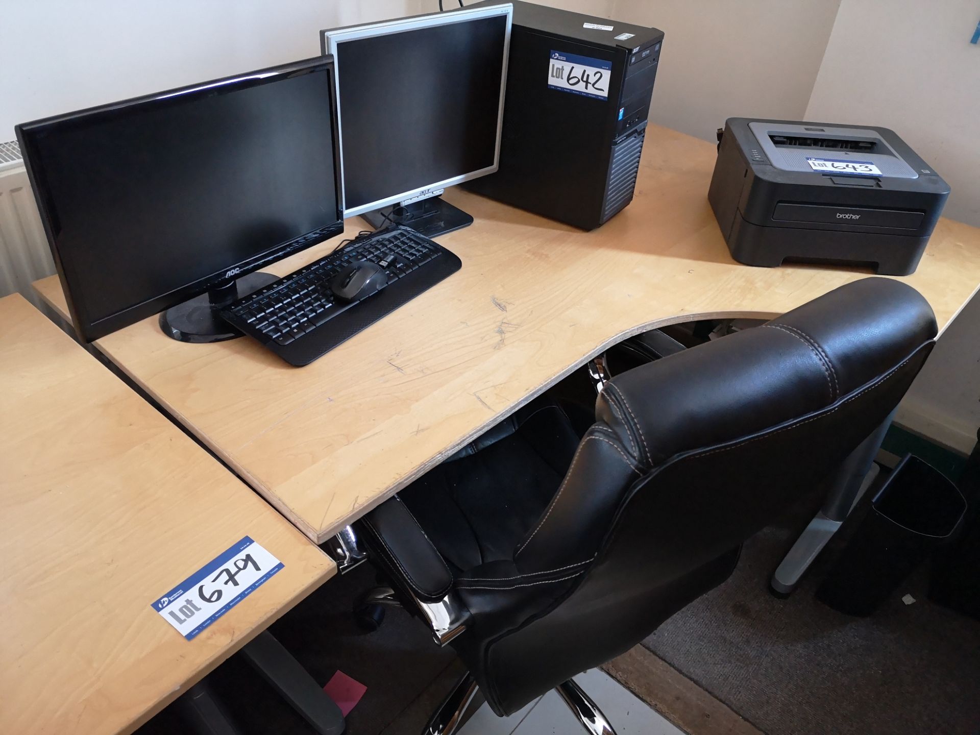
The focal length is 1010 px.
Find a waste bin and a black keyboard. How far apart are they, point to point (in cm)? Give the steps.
Waste bin: pixel (893, 537), depth ≈ 185.9 cm
Black keyboard: pixel (331, 318), depth ≈ 153.7 cm
Difference in the image plane ≈ 105.8 cm
Depth difference = 185.9 - 153.7 = 32.2 cm
Straight-line distance = √(difference in the image plane² + depth difference²) = √(105.8² + 32.2²) = 110.6 cm
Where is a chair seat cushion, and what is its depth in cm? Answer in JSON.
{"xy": [495, 486], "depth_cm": 161.7}
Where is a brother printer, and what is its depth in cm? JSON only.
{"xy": [823, 194], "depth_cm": 167.0}
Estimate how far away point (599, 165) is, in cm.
175.6
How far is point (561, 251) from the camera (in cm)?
177.2
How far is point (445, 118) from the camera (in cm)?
173.6
